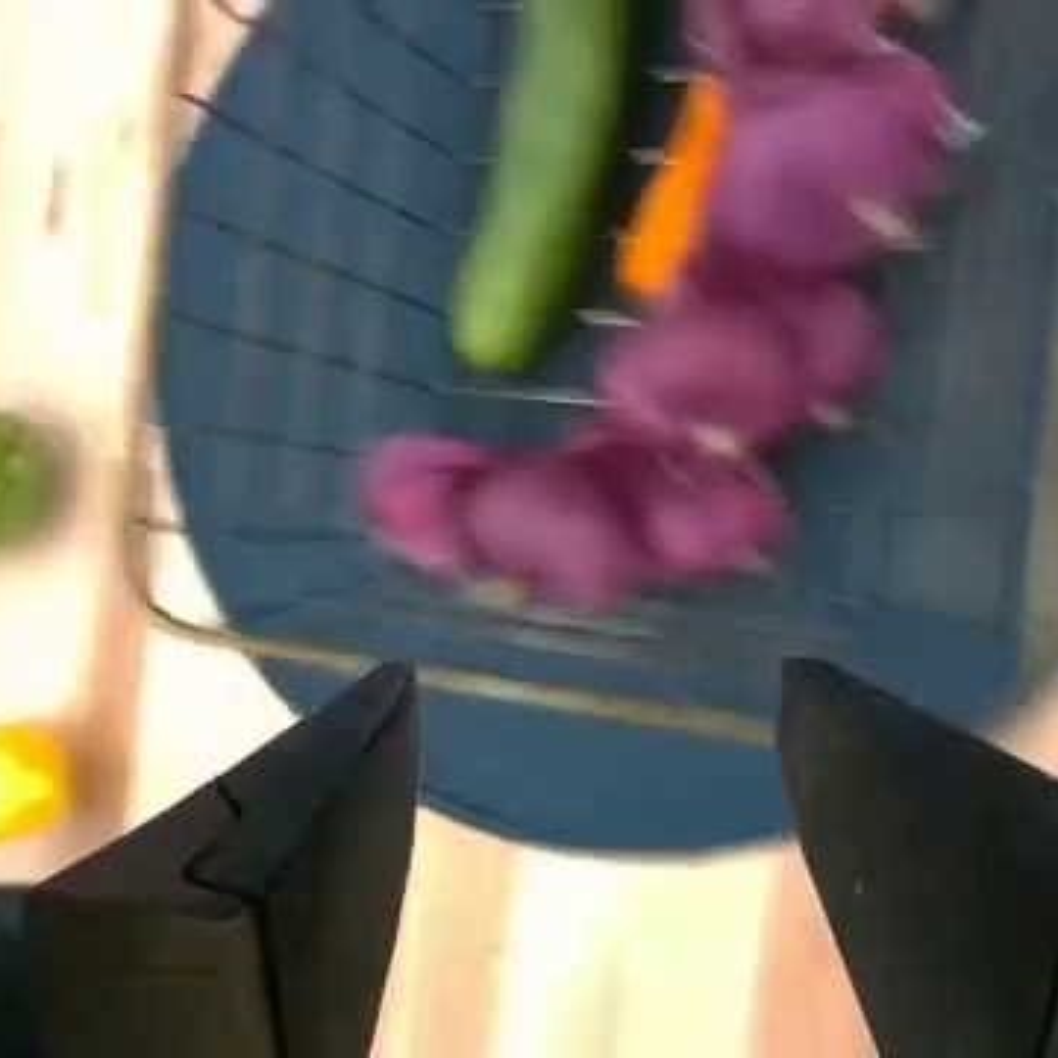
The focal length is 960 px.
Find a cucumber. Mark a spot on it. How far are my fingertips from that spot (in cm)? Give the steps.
Where the fingertips would meet: at (596, 704), depth ≈ 11.0 cm
Cucumber: at (536, 239), depth ≈ 30.2 cm
Ahead = object depth − fingertip depth = 30.2 − 11.0 = 19.2 cm
Right of the fingertips ≈ -0.1 cm
Down from the fingertips ≈ -11.4 cm
Distance = √(ahead² + right² + down²) = √(19.2² + (-0.1)² + (-11.4)²) = 22.3 cm
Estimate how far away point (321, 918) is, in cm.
6.9
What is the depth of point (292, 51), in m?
0.379
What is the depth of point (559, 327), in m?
0.322
